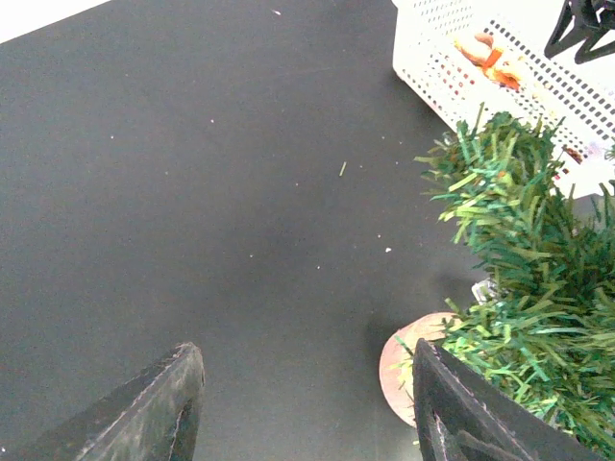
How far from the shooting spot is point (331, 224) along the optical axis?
40.2cm

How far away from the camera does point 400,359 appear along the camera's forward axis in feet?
1.020

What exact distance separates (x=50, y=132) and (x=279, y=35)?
31.3 cm

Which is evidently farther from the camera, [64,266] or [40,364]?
[64,266]

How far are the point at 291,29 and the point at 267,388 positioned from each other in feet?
1.540

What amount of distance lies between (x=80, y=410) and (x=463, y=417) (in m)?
0.318

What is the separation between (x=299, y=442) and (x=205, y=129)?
1.084ft

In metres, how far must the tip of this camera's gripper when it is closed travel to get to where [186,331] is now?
0.261

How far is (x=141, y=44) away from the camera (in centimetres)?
46.3

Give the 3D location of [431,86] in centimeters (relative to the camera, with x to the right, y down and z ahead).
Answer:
(15.5, -18.4, 47.4)

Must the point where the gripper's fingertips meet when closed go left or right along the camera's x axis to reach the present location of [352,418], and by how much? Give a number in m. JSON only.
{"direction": "right", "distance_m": 0.037}

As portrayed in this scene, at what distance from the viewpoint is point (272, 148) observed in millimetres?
432

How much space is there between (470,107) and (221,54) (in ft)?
1.030

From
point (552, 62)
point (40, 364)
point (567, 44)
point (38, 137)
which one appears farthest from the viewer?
point (552, 62)

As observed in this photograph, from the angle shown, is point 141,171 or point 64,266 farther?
point 141,171

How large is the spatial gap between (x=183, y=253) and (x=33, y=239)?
0.432 ft

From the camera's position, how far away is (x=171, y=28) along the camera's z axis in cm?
48.6

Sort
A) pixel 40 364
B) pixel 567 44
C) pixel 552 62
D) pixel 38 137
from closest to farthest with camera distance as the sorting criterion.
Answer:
pixel 40 364, pixel 38 137, pixel 567 44, pixel 552 62

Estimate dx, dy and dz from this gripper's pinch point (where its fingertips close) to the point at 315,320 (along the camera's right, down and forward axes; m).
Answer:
(0.006, 0.048, 0.258)

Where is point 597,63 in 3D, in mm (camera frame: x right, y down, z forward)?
(392, -230, 508)

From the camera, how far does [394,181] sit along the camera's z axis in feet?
1.460

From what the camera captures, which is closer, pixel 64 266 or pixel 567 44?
pixel 64 266

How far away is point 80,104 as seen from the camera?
408 mm

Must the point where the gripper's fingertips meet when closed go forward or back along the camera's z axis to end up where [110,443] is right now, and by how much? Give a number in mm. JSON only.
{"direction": "back", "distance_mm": 42}

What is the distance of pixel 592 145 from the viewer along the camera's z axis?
532 mm

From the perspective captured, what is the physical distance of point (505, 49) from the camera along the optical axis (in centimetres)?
56.6

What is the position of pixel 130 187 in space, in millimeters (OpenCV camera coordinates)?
(-179, -45, 377)
